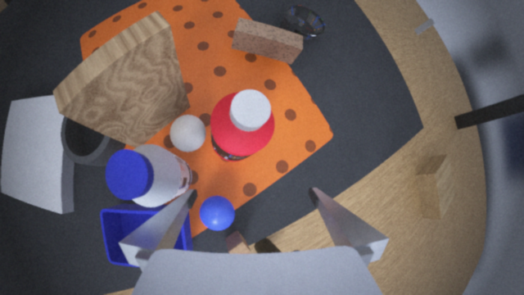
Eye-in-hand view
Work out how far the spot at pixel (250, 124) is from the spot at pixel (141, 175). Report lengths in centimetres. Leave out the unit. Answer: 8.2
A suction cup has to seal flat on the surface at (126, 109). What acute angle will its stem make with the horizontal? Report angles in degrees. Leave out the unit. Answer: 0
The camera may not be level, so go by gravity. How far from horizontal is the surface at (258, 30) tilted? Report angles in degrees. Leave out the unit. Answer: 1
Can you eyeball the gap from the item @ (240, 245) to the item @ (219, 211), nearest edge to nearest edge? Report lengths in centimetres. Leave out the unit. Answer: 1.7
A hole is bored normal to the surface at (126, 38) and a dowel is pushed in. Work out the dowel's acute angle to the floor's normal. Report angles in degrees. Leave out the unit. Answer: 0
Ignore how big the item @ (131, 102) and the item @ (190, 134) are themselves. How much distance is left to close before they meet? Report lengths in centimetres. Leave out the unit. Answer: 1.1
